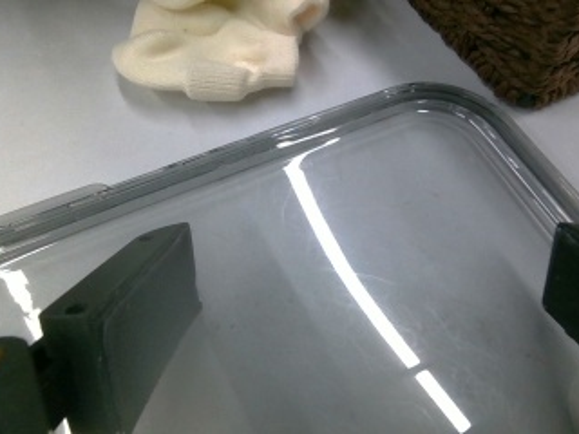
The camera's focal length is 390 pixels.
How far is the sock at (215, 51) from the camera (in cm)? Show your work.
Real span ≈ 6.8 cm
Opposite edges: (113, 51), (297, 51)
Span in pixels = 297 − 113 = 184 px
Distance = focal length × real span / span in pixels = 390 × 6.8 / 184 = 14.4 cm
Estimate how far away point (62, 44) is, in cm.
15.9
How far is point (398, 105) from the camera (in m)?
0.14
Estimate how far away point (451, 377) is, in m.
0.10
